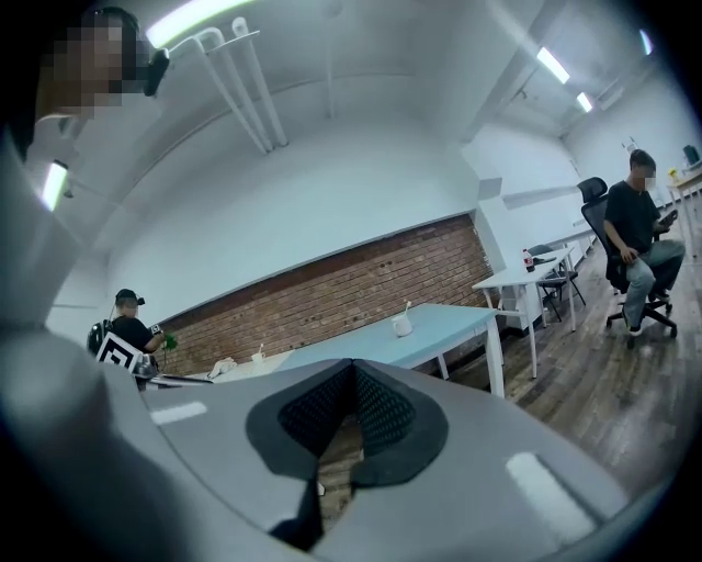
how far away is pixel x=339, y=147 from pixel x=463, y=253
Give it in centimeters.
Approx. 156.3 cm.
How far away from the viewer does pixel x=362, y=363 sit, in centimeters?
Approx. 9.9 cm.
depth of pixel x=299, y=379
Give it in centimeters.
Approx. 7.6 cm.
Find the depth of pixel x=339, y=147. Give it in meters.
Approx. 1.354 m.
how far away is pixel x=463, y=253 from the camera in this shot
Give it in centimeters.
Approx. 139.5 cm.
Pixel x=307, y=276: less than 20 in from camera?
No.
